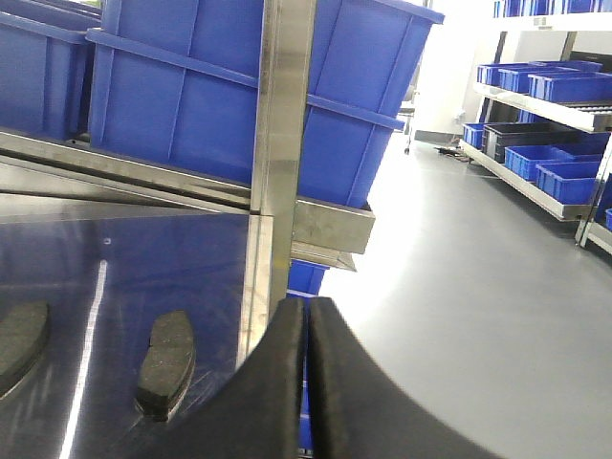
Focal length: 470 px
Question: How far is the spot at column 510, row 273 beyond the spot at column 431, row 332 as seen from the camera? In m, please. Digits only.
Answer: 0.58

Question: The spot at column 467, row 276 from the spot at column 431, row 332, distance? In m, please. Digits only.
Answer: 0.61

Question: Report the depth value at the spot at column 467, row 276. In m, please. Digits only.
Answer: 2.55

Question: Say the depth of the spot at column 262, row 125. In m, please. Digits only.
Answer: 0.64

